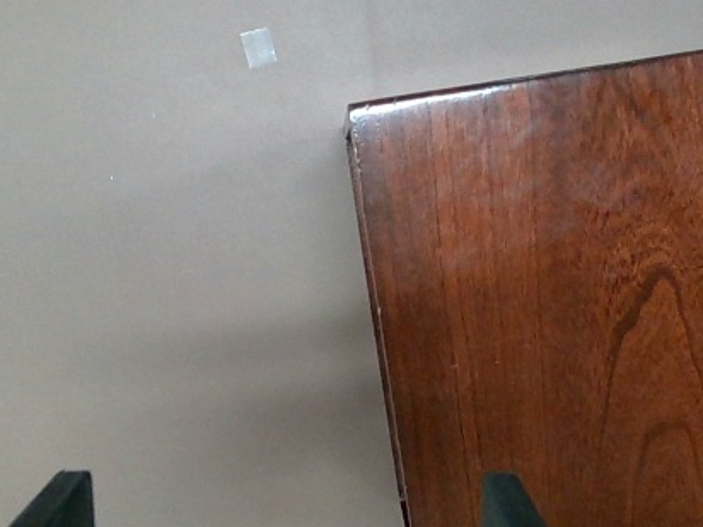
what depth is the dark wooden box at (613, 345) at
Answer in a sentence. Measured from the camera, the dark wooden box at (613, 345) is 37.2 cm away.
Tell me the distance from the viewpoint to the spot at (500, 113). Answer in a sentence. From the lens, the spot at (500, 113) is about 35.1 cm away.
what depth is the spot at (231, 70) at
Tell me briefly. The spot at (231, 70) is at a depth of 54.1 cm.
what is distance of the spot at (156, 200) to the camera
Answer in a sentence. Relative to the camera, the spot at (156, 200) sits at a depth of 55.4 cm.
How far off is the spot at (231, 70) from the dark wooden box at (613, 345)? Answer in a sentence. The vector from the dark wooden box at (613, 345) to the spot at (231, 70) has a length of 36.1 cm.
